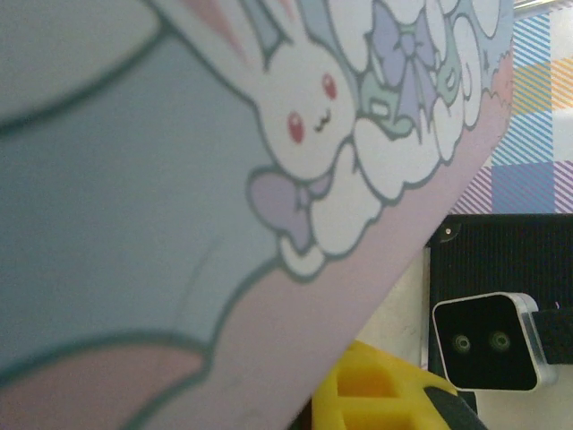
the surface at (x=396, y=296) depth (from camera): 35.0 centimeters.
the surface at (x=572, y=144)–the surface at (x=538, y=84) distance: 11.9 centimeters.
dist the surface at (x=409, y=137) to the surface at (x=530, y=142): 66.5 centimeters.
farther one between the surface at (x=466, y=220) and the surface at (x=409, y=137): The surface at (x=466, y=220).
the surface at (x=572, y=144) range from camera: 55.5 centimeters.
direct distance the surface at (x=466, y=220)–the surface at (x=396, y=296): 16.5 centimeters.
the surface at (x=530, y=142) range from camera: 58.6 centimeters.
